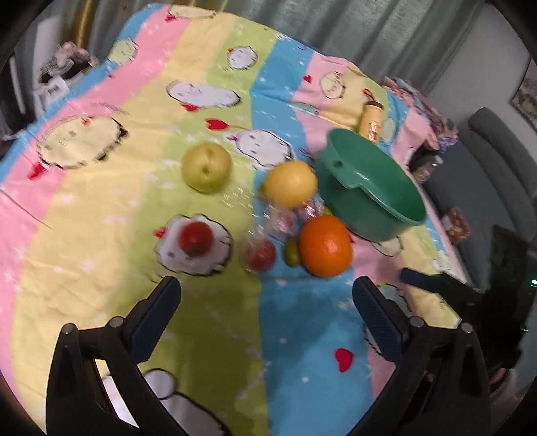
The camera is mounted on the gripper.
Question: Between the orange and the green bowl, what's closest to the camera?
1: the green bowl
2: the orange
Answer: 2

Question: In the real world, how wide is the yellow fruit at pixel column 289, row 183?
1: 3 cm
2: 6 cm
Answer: 2

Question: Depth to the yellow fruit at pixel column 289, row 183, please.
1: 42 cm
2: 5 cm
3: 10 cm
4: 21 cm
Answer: 4

